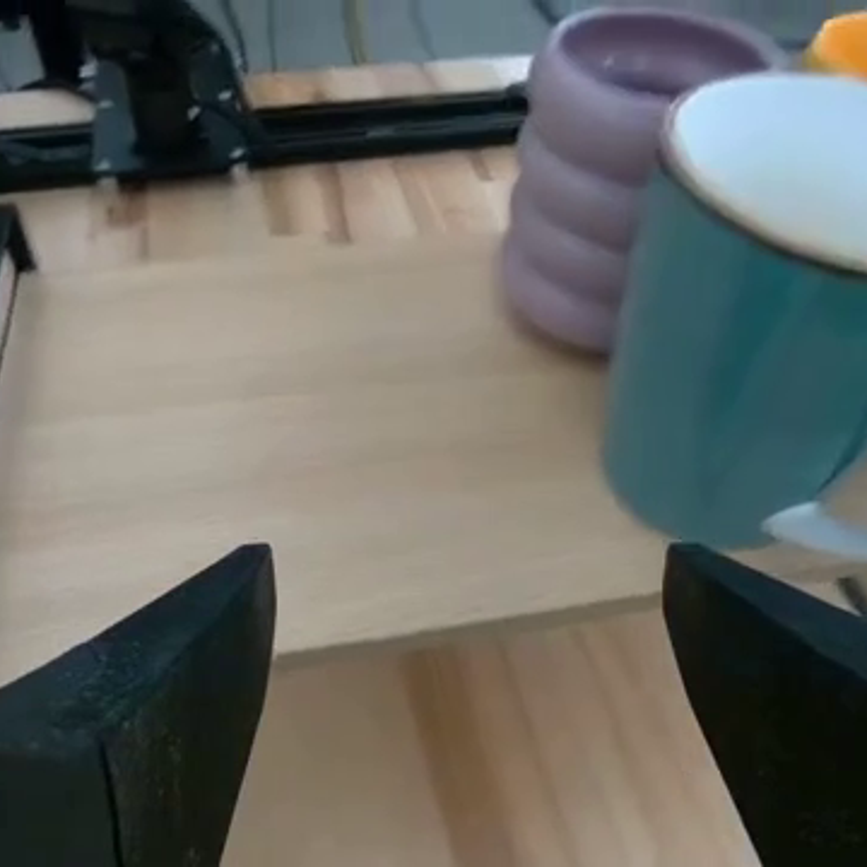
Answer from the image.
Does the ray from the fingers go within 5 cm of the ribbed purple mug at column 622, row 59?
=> Nope
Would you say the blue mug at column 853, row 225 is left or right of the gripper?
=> Right
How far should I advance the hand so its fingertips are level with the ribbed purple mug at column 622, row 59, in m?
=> 0.223 m
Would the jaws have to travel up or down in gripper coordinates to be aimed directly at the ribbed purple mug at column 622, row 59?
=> Up
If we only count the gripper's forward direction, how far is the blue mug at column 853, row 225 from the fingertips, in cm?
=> 8.8 cm
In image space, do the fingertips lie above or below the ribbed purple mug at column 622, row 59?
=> Below
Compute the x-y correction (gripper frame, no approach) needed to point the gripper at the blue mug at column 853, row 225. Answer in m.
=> Right: 0.092 m, up: 0.039 m
